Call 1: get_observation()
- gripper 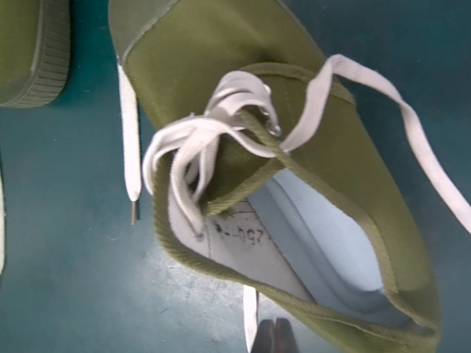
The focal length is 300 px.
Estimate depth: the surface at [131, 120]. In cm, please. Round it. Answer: 23 cm, roughly.
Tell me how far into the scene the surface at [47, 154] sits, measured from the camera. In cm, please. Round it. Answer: I'd estimate 26 cm.
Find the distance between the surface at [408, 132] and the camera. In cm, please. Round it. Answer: Estimated at 18 cm.
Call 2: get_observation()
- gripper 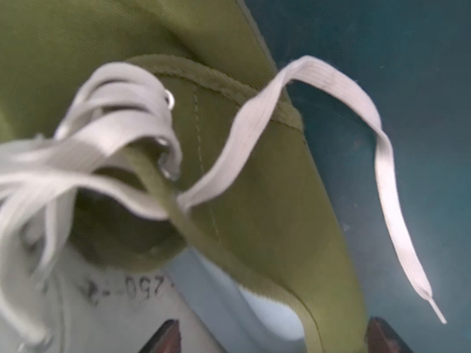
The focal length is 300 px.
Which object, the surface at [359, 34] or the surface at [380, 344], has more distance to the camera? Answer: The surface at [359, 34] lies farther out.
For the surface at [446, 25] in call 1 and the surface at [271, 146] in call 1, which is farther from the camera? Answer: The surface at [446, 25] in call 1 is further.
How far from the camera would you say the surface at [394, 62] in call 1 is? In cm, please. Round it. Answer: The camera is 18 cm from the surface at [394, 62] in call 1.
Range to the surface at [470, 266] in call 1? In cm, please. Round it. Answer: Depth: 19 cm.
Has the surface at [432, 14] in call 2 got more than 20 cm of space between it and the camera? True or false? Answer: False
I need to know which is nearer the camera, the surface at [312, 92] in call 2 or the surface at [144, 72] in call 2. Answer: The surface at [144, 72] in call 2, by the look of it.
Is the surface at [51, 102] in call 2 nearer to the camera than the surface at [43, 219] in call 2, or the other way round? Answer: It looks like the surface at [43, 219] in call 2 is nearer.
